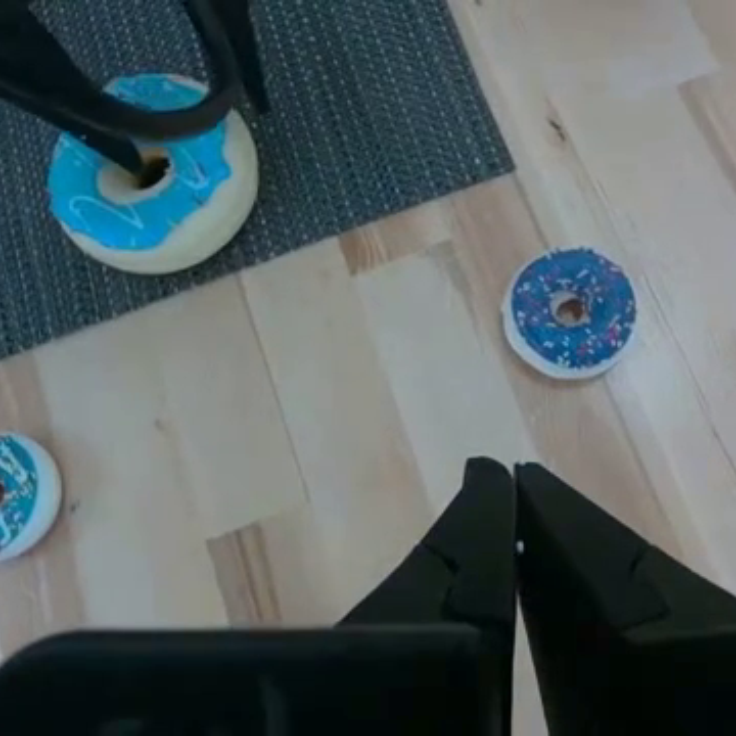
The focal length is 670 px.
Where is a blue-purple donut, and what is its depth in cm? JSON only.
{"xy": [571, 305], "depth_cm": 24.5}
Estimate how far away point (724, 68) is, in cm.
27.4
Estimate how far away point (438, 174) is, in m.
0.276
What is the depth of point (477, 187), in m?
0.274
